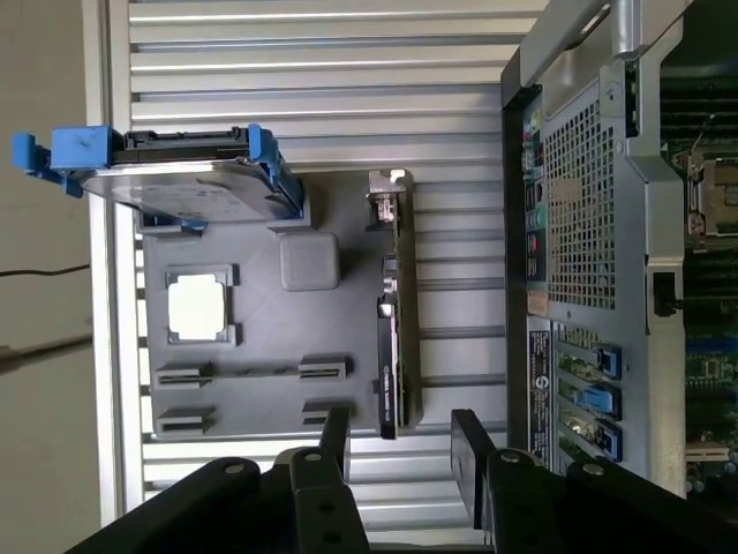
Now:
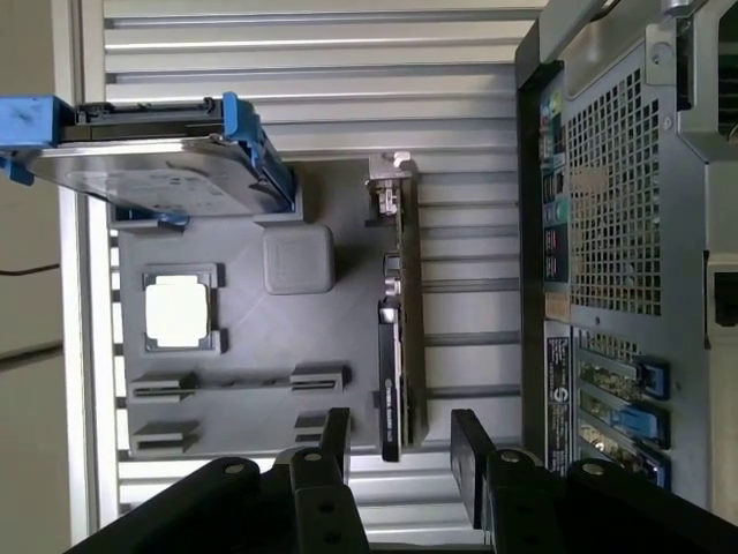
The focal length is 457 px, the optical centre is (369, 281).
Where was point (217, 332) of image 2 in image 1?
[232, 326]
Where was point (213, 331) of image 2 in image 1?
[229, 325]
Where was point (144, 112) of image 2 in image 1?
[182, 139]
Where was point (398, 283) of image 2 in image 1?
[394, 282]
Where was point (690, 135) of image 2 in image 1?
[636, 158]
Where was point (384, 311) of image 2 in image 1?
[382, 306]
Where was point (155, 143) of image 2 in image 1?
[190, 164]
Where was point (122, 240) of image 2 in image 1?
[147, 243]
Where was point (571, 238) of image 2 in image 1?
[549, 242]
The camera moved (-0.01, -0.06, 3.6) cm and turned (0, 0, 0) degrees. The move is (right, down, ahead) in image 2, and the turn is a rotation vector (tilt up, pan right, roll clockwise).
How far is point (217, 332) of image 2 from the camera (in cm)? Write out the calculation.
In image 1: (232, 326)
Lens distortion: small
Without the rotation = (232, 326) rotated by (0, 0, 0) degrees = (232, 326)
Shift in x = 232 - 217 = 15 px
Pixels from centre = 232 - 369 = -137 px
Depth = (focal length * move right - pixels from centre * move ahead) / shift = (457 * (-0.01) - (-137) * 3.6) / 15 = (-4.57 - (-493.2)) / 15 = 488.63 / 15 = 32.6 cm
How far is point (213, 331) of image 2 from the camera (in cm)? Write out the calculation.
In image 1: (229, 325)
Lens distortion: small
Without the rotation = (229, 325) rotated by (0, 0, 0) degrees = (229, 325)
Shift in x = 229 - 213 = 16 px
Pixels from centre = 229 - 369 = -140 px
Depth = (focal length * move right - pixels from centre * move ahead) / shift = (457 * (-0.01) - (-140) * 3.6) / 16 = (-4.57 - (-504)) / 16 = 499.43 / 16 = 31.2 cm
